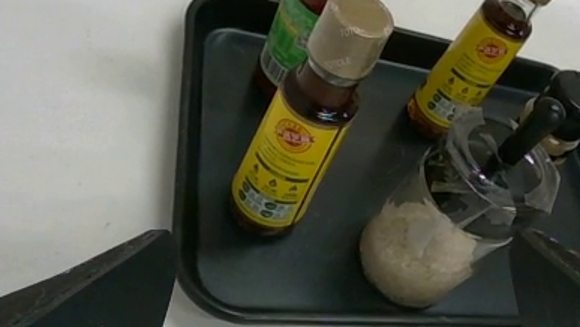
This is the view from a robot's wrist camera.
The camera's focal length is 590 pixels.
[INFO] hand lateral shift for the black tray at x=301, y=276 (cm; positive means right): -2.7
